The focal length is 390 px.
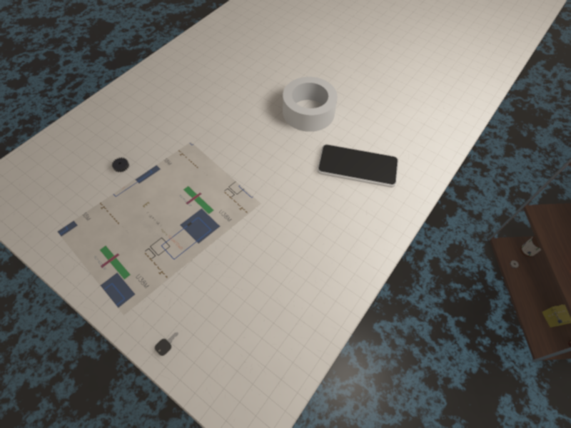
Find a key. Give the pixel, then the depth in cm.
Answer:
[165, 345], 58.7 cm

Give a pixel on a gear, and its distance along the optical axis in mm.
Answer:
(120, 165), 751 mm

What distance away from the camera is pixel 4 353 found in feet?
4.650

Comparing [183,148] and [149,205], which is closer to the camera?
[149,205]

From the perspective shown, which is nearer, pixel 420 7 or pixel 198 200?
pixel 198 200

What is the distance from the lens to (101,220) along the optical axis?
69.9 centimetres

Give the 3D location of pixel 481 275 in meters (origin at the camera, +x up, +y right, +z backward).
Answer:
(-0.255, 0.808, -1.602)

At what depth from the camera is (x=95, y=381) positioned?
4.505ft

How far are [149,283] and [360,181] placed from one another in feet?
1.387

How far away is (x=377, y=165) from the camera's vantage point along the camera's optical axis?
76.3 centimetres

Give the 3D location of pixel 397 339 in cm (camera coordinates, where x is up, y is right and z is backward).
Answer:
(-47.3, 42.1, -146.5)

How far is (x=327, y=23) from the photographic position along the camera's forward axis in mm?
1007

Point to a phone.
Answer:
[358,165]

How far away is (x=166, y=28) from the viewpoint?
241.1 centimetres

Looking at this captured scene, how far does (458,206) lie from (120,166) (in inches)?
59.43

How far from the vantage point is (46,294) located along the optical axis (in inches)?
60.36

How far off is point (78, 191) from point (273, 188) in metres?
0.368

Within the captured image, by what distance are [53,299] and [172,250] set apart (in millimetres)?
1144

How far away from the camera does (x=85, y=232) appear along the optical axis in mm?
686

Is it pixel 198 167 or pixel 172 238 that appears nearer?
pixel 172 238
